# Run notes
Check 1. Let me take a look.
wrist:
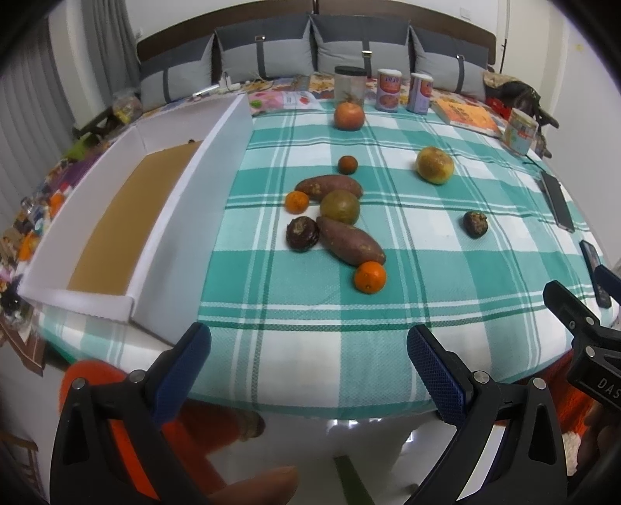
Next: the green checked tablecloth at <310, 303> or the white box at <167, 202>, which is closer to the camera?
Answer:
the white box
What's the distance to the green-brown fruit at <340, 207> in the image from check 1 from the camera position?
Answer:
approx. 26.8 centimetres
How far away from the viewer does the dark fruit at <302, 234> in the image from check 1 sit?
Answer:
approx. 27.0 centimetres
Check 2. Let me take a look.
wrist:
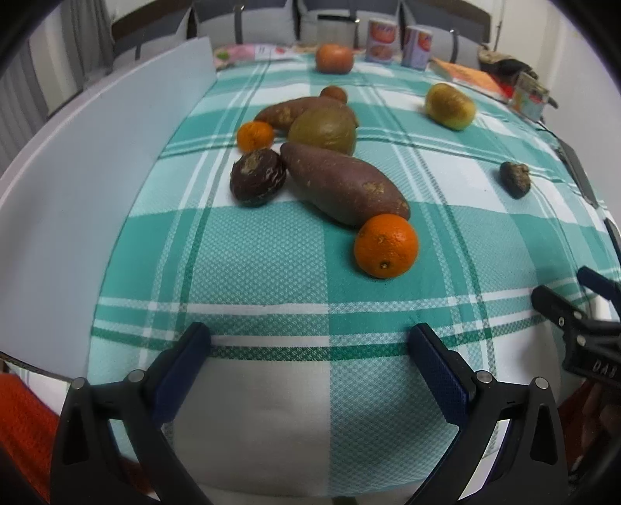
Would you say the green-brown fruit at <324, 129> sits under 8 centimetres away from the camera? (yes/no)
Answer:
no
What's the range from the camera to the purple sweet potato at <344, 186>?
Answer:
approx. 12.1 centimetres
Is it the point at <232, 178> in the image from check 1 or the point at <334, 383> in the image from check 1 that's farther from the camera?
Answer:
the point at <232, 178> in the image from check 1
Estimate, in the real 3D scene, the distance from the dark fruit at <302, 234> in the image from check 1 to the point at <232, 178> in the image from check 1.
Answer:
approx. 18.1 centimetres
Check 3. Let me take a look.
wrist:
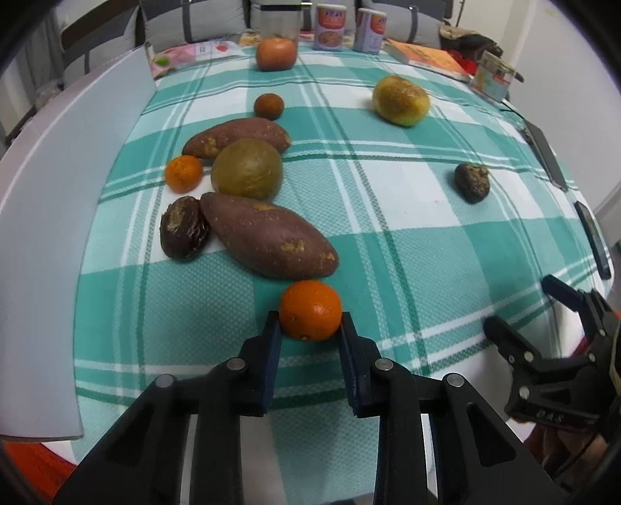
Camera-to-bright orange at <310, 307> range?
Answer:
approx. 10.5 centimetres
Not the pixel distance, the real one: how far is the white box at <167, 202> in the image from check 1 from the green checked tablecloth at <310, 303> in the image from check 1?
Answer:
approx. 17.7 centimetres
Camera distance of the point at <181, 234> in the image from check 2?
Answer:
approx. 14.4 centimetres
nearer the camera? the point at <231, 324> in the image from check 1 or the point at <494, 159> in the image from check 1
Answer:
the point at <231, 324> in the image from check 1
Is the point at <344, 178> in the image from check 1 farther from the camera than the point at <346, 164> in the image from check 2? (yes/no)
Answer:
yes
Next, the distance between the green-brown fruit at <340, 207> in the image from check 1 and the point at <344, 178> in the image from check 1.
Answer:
approx. 6.1 centimetres
